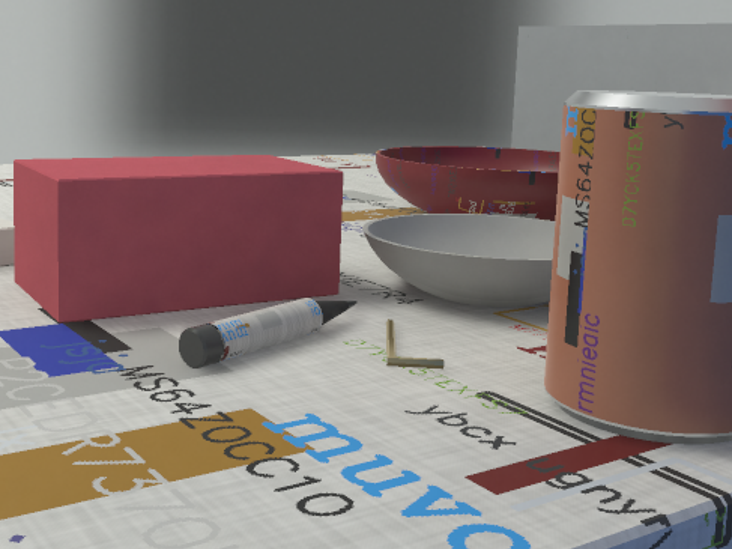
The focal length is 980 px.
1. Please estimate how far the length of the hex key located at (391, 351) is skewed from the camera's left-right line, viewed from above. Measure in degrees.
89 degrees.
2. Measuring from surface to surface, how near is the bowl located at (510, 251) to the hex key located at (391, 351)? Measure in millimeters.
36 mm.
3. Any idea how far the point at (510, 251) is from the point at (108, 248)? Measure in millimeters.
238 mm.
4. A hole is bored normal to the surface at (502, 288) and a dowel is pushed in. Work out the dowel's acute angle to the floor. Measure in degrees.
47 degrees.
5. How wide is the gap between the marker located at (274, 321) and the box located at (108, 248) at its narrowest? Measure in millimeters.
42 mm.
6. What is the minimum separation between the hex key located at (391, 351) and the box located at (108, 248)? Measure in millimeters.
59 mm.
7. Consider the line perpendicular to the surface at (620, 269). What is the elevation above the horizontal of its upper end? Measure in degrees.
0 degrees.
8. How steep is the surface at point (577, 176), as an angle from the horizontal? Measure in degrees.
90 degrees.
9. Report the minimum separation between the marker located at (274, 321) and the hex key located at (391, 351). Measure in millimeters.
17 mm.
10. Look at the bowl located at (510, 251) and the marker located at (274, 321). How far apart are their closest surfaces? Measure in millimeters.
35 mm.
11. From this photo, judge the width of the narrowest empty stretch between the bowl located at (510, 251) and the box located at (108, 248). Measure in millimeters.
13 mm.
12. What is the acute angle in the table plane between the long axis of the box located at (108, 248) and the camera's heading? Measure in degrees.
57 degrees.
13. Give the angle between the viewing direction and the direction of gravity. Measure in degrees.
78 degrees.
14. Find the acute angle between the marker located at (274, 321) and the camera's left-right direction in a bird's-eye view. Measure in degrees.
54 degrees.
